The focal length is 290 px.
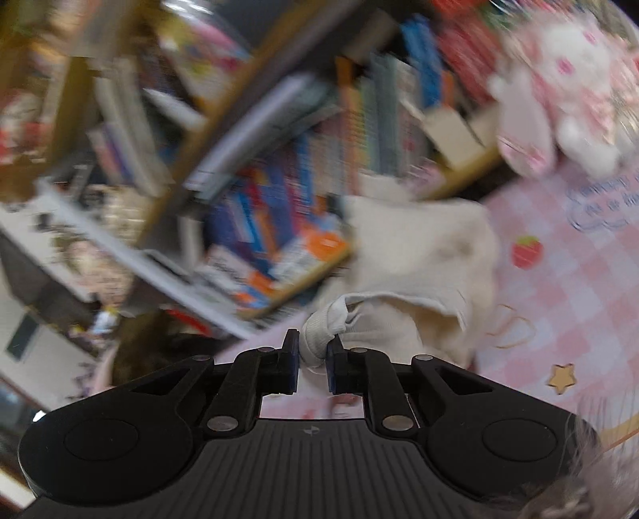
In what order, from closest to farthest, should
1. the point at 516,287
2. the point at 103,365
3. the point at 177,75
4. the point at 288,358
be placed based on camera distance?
the point at 288,358 < the point at 516,287 < the point at 177,75 < the point at 103,365

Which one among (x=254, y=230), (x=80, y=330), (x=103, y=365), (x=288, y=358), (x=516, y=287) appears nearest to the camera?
(x=288, y=358)

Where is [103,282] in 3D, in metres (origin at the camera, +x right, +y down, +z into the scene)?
(-0.501, 0.040, 0.602)

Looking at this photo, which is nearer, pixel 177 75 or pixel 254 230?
pixel 177 75

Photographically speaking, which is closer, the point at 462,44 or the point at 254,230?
the point at 462,44

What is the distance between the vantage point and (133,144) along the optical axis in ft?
1.110

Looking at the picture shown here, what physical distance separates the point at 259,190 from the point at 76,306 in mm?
1753

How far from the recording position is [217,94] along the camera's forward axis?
0.379 metres

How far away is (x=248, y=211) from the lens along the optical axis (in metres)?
0.529

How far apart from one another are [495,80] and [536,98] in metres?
0.068

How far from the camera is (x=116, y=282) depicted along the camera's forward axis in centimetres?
60.5

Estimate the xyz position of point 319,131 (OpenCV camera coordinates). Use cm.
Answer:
(1.6, -20.3, 41.8)

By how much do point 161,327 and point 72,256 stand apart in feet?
1.041

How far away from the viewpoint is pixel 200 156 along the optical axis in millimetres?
393

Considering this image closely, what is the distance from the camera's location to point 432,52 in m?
0.296

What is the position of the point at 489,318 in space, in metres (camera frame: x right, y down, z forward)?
(0.173, 0.050, 0.247)

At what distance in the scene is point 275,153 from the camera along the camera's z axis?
0.444m

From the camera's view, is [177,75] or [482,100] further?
[177,75]

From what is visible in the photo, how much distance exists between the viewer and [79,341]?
1880 mm

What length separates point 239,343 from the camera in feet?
2.273

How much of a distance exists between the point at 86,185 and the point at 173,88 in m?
0.277

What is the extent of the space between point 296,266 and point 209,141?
0.257 metres

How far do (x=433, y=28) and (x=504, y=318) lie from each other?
1.198ft
